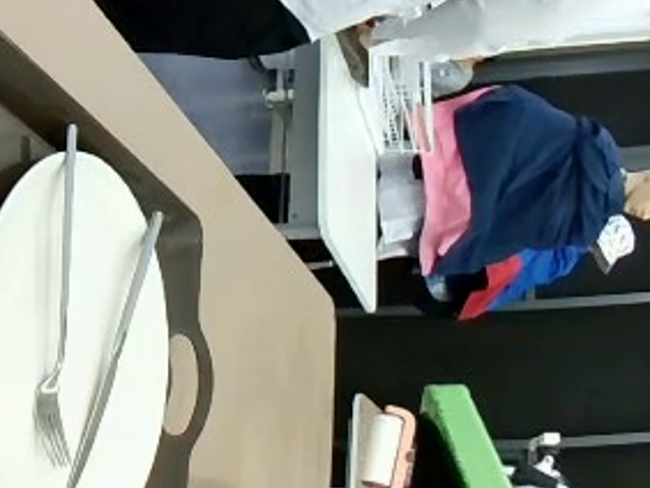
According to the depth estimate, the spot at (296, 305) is four feet from the camera.
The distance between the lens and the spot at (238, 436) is three feet.
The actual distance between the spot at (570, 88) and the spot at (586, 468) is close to nine feet.
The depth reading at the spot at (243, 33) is four feet.
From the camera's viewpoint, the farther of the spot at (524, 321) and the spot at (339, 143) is the spot at (524, 321).
